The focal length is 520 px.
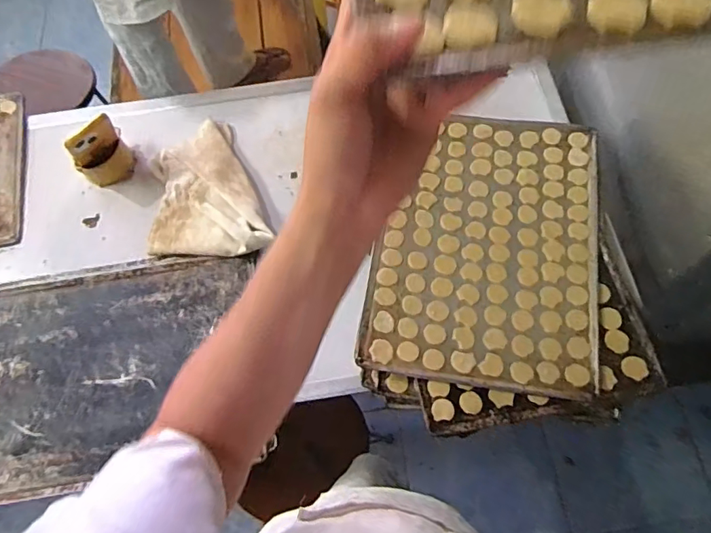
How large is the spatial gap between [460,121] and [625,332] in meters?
0.433

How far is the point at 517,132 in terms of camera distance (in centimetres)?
87.7

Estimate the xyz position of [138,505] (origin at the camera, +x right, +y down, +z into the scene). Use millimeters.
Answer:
(-128, 142, 308)

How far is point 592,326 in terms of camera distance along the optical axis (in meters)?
0.732

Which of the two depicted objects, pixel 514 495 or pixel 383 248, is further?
pixel 514 495

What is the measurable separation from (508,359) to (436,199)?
27.7 centimetres

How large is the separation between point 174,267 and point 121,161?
25.9 centimetres

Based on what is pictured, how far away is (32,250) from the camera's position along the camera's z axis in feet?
2.951

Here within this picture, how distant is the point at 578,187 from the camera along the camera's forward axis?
0.825 m

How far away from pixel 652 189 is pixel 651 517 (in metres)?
1.028

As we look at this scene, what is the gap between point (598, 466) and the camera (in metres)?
1.448

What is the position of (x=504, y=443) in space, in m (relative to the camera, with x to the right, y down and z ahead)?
(0.445, 0.527, 1.525)

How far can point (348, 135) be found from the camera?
290mm

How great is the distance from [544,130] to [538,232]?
192 millimetres

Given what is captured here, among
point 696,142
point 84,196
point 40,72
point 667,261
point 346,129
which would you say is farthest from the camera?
point 40,72

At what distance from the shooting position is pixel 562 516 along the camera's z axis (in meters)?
1.442

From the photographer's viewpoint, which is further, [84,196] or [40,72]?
[40,72]

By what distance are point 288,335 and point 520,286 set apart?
0.492m

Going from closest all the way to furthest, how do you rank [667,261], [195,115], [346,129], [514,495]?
1. [346,129]
2. [667,261]
3. [195,115]
4. [514,495]

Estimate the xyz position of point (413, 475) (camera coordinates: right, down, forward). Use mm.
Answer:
(171, 616, 1513)

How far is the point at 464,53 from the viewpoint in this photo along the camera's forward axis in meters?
0.290

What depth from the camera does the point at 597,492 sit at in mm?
1432

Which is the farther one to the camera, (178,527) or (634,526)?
(634,526)
